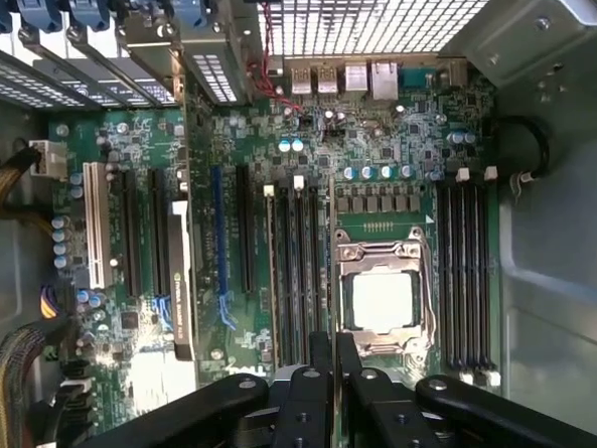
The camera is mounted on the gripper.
(1) Between the spot at pixel (413, 95) and the spot at pixel (268, 360), how far is it?
(1) 221 mm
(2) 435 mm
Solution: (1) 221 mm
(2) how far apart the spot at pixel (246, 277) and the spot at pixel (519, 7)
(1) 114 mm
(2) 424 mm
(3) 220 mm
Solution: (3) 220 mm
(3) At what distance from the camera does the spot at pixel (413, 95) appear?
(1) 287 mm
(2) 530 mm
Solution: (1) 287 mm
(4) depth from camera for the spot at pixel (34, 200)
(1) 550 mm
(2) 266 mm
(3) 1137 mm
Solution: (2) 266 mm
